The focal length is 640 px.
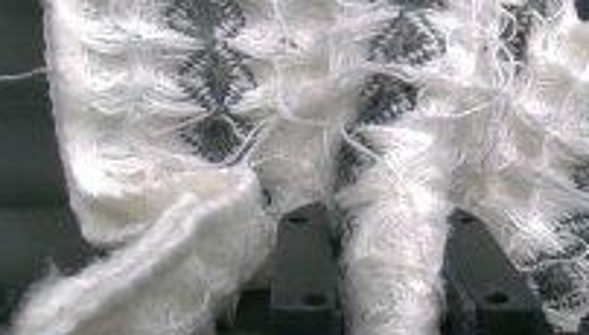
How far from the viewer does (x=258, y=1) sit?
10.4cm

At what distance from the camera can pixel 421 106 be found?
95mm

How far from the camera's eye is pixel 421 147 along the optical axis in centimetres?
9.4

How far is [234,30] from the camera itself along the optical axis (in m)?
0.106

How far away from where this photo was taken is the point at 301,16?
0.103 metres

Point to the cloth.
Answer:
(360, 80)

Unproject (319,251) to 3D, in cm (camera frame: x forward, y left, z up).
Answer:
(8.9, -0.4, -1.2)

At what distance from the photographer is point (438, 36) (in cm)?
9.6

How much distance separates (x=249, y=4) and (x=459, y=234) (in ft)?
0.163

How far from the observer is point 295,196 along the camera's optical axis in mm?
112

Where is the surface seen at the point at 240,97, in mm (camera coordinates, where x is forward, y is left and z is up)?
(106, 9, 11)

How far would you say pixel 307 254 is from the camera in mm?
89
